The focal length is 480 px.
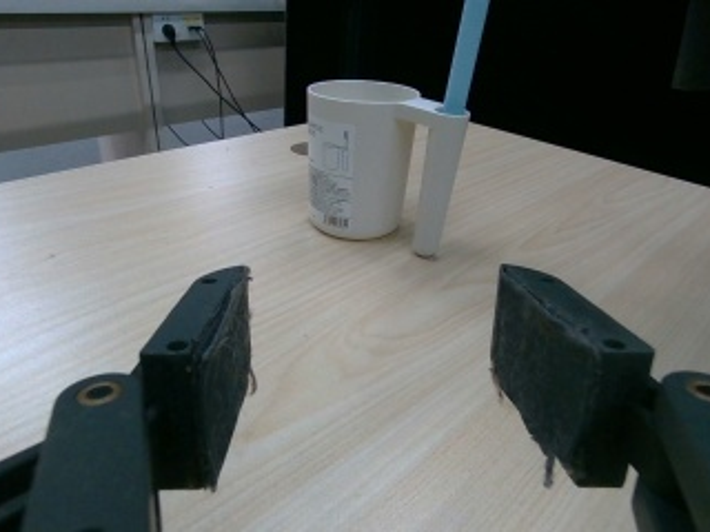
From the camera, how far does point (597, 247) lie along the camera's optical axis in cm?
36.7

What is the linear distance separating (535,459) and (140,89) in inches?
61.79

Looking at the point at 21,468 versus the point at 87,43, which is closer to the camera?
the point at 21,468

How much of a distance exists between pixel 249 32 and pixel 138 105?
433 mm

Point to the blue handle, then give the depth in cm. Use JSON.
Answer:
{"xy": [467, 52], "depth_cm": 27.7}

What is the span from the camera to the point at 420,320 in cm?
27.3

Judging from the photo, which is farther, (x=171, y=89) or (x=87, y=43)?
(x=171, y=89)

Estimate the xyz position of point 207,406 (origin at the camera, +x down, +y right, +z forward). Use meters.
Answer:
(0.022, -0.023, 0.072)

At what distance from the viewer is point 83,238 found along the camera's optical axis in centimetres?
32.3

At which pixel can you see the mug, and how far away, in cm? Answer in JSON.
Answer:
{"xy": [360, 156], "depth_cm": 30.8}

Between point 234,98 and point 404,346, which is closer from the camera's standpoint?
point 404,346

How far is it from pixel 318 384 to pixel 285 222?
0.169m

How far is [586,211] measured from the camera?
16.66 inches

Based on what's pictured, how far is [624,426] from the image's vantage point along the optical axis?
0.236 feet

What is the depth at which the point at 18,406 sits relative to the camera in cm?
19.8

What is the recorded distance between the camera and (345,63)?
1.328 metres

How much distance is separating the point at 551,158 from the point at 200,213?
0.393 m

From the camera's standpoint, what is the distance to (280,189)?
1.377 feet

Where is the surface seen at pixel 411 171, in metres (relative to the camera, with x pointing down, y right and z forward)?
(-0.094, 0.056, 0.482)
